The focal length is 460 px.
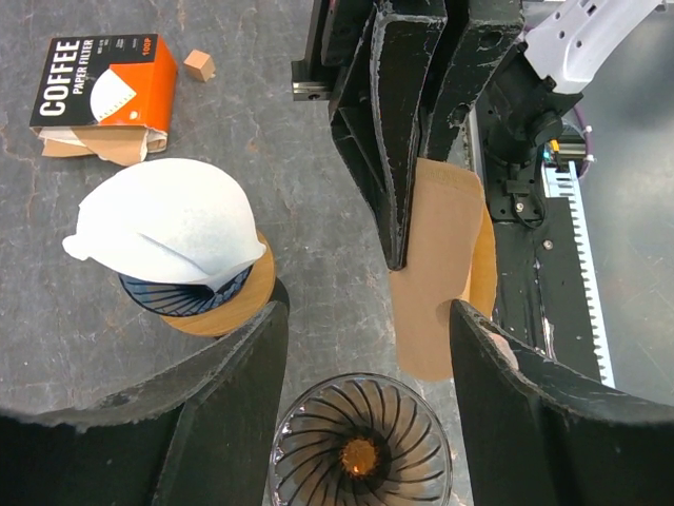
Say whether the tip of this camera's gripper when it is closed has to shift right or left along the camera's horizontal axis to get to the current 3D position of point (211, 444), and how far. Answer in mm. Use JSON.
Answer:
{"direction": "left", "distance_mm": 31}

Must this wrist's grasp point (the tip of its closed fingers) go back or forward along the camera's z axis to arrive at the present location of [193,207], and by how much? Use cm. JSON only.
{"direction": "forward", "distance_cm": 13.8}

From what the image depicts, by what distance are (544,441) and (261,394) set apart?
6.9 cm

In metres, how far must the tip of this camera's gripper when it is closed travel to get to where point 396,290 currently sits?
0.081

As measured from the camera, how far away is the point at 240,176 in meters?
0.562

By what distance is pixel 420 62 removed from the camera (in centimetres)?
15.2

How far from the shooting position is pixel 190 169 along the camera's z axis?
299 millimetres

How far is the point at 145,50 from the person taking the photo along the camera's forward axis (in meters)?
0.560

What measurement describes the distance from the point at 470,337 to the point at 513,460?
0.038 metres

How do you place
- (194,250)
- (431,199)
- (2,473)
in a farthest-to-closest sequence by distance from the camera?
(194,250) > (431,199) > (2,473)

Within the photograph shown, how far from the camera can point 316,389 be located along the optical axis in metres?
0.284

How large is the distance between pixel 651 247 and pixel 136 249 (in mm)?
539

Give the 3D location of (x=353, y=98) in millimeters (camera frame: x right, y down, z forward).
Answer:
(7, -67, 197)

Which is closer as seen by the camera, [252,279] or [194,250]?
[194,250]

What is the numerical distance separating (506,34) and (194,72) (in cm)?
53.5

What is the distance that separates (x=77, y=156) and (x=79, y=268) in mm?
147

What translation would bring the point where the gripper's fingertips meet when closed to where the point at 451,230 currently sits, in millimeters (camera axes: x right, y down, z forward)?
(31, -27, 10)

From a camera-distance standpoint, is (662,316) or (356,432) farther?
(662,316)

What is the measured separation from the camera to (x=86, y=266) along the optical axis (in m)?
0.530

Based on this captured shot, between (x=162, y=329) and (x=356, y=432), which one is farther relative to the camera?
(x=162, y=329)

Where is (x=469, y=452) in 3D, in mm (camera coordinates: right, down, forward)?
(34, 52, 115)

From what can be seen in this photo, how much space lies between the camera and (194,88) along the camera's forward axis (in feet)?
2.001

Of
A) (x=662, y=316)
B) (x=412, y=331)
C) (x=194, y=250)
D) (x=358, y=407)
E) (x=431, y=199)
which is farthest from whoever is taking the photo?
(x=662, y=316)

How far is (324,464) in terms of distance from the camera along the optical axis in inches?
12.50

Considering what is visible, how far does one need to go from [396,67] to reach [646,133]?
565mm

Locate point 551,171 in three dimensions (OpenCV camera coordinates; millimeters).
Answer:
(267, -101, 546)

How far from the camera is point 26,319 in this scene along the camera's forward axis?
0.512 metres
